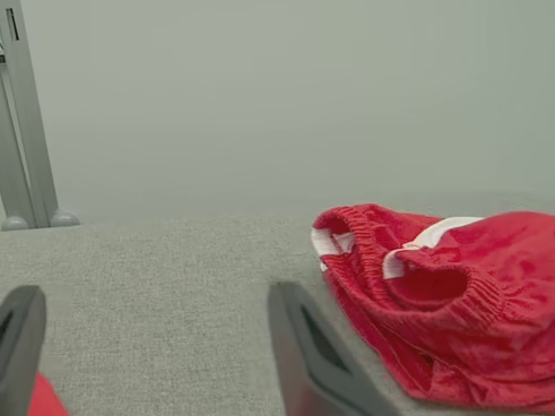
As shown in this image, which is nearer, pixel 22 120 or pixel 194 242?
pixel 194 242

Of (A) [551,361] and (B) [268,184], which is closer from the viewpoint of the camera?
(A) [551,361]

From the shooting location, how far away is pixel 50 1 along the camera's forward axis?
23.89 inches

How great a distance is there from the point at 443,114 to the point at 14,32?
527 millimetres

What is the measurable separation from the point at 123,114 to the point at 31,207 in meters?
0.184

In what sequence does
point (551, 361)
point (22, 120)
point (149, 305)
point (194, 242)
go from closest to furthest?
point (551, 361) < point (149, 305) < point (194, 242) < point (22, 120)

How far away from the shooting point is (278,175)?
0.759 meters

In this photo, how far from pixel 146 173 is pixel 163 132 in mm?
59

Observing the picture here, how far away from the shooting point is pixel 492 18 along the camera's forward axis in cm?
72.4

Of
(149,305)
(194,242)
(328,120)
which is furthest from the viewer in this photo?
(328,120)

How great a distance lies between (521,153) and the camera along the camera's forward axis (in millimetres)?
814

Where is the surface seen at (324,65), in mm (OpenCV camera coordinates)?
(51, -166, 706)

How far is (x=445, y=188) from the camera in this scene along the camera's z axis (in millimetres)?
815

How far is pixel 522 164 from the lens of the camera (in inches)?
32.37

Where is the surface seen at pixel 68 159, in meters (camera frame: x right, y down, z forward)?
(-0.266, -0.064, 0.692)

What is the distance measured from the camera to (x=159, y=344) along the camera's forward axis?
0.298 metres

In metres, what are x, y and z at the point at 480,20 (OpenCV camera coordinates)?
(0.222, -0.209, 0.722)

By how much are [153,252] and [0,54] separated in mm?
397

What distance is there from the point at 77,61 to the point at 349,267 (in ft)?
1.504

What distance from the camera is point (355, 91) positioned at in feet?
2.390

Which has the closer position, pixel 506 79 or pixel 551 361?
pixel 551 361

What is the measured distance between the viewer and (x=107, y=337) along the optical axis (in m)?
0.300

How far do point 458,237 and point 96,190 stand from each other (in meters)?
0.503
